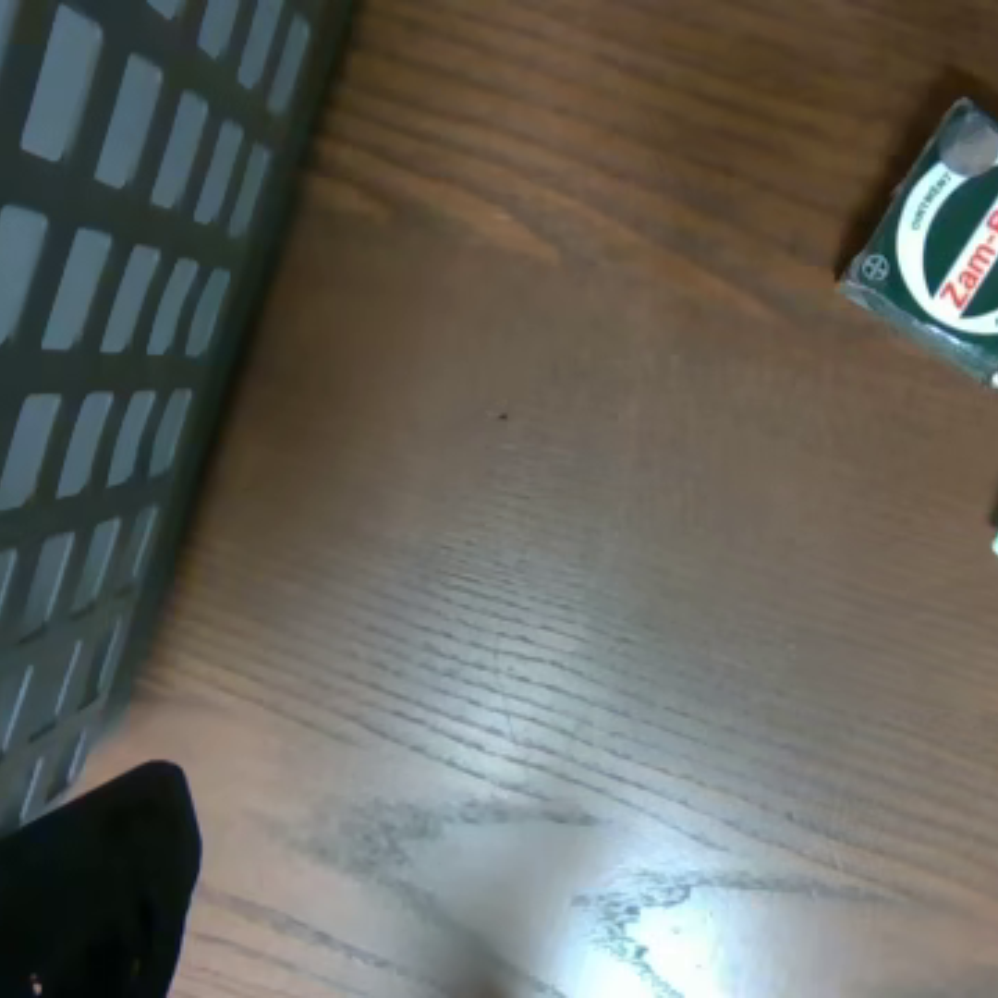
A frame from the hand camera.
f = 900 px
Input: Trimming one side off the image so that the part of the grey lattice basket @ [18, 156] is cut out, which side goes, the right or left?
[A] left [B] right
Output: A
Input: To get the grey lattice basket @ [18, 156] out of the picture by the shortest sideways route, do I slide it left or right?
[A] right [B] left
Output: B
